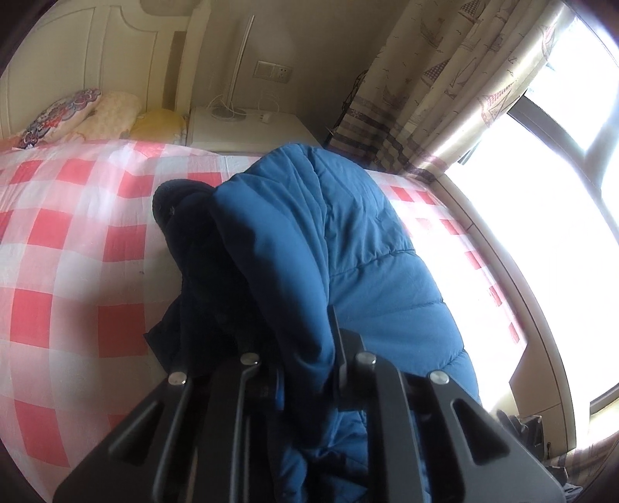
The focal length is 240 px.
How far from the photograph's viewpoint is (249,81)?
0.83 meters

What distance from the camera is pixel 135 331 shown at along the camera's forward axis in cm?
17.8

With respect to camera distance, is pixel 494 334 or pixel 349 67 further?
pixel 349 67

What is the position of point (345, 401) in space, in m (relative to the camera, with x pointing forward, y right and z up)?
(0.071, 0.013, -0.051)

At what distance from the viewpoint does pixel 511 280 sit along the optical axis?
18.75 inches

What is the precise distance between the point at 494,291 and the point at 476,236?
0.19 m

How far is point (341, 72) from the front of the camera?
0.92 meters

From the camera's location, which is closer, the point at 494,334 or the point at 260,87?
the point at 494,334

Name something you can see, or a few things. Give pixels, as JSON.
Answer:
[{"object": "jacket", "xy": [348, 248]}, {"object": "bed", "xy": [77, 240]}]

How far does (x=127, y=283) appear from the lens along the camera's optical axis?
0.660ft

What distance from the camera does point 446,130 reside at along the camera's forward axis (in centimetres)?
50.3

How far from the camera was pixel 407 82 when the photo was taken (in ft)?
2.39

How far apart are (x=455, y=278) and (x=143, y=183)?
0.58m

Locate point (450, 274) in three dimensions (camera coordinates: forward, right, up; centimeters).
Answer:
(41.7, 28.4, -4.0)

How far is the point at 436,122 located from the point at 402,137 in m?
0.21

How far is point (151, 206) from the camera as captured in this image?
27.1cm

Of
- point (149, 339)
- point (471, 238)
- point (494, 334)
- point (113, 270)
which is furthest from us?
point (471, 238)

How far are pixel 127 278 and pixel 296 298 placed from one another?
0.23 meters
